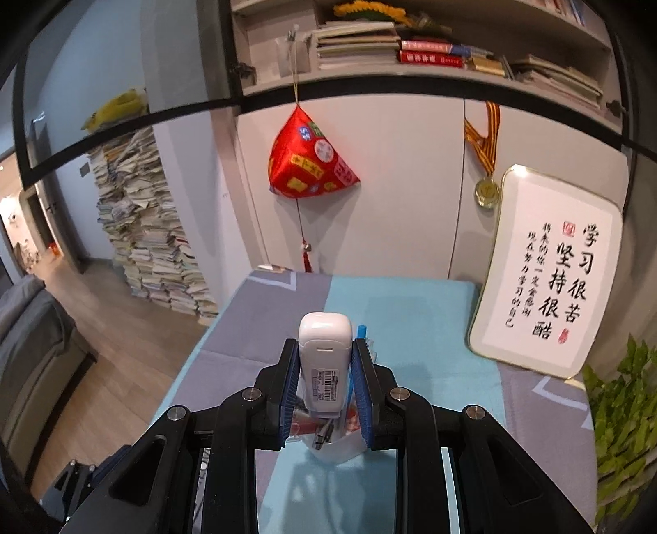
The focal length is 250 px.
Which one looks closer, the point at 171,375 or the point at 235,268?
the point at 235,268

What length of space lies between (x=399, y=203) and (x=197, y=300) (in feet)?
3.154

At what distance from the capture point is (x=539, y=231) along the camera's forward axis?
0.701 ft

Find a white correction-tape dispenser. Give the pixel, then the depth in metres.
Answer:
(325,362), 0.111 metres

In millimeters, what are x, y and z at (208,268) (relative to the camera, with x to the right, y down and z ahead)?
(-390, -39, 775)

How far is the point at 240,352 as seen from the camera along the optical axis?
1.098 feet

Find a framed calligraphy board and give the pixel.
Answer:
(546, 275)

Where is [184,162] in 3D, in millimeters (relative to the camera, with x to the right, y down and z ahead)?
(-376, -312, 539)

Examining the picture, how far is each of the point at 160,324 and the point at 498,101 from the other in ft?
5.288

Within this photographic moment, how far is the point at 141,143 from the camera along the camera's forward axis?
62.9 centimetres

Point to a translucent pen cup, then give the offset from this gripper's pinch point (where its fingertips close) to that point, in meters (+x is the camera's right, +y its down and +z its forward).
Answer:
(335,442), offset (0.005, 0.077, 0.022)

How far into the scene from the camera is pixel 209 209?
61.8cm

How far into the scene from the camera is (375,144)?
0.470 m

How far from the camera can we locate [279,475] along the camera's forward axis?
20.0 centimetres

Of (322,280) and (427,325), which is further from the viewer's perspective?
(322,280)

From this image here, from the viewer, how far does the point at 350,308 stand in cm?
38.5

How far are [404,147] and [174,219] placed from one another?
0.805m

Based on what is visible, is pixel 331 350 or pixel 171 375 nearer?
pixel 331 350

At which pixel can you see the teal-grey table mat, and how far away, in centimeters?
(415, 312), 35.9 centimeters

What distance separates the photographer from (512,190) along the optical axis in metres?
0.224

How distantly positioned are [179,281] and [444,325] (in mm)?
1107
